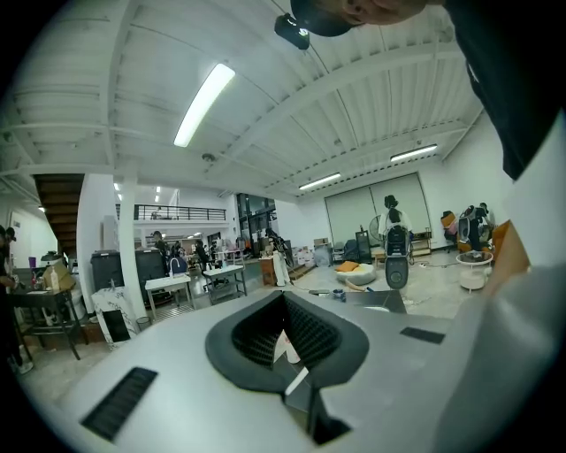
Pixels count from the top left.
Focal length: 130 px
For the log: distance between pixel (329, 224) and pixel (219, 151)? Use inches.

163.9

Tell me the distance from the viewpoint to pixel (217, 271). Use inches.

94.3

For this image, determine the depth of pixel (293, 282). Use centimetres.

349.1

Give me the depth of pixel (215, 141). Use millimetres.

1855

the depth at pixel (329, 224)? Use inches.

190.5

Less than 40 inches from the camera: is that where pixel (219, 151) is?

no

